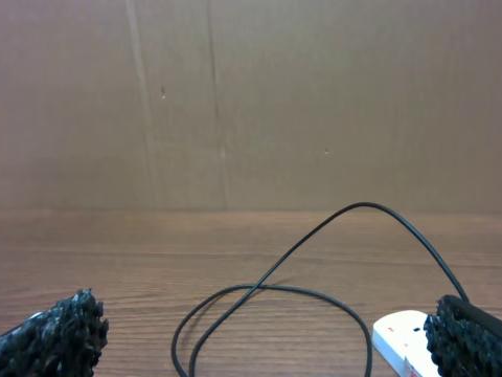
(1) how much the gripper must go left-right, up-down and front-back for touching the white power strip at <398, 336>?
Solution: It's 120 mm to the right, 193 mm down and 164 mm forward.
